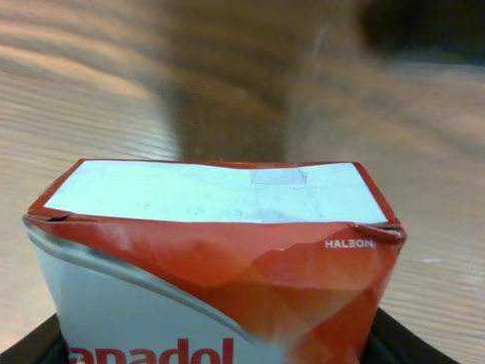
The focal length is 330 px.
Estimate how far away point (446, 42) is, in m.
0.13
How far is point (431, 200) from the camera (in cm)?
15.7
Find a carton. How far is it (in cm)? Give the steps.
Location: (219, 261)
Edges: (39, 261), (395, 261)
Apparent size = 395 - 39 = 356 px
Real size ≈ 6.5 cm
Distance = focal length · real size / apparent size = 330 · 6.5 / 356 = 6.0 cm
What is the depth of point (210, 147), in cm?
15.6
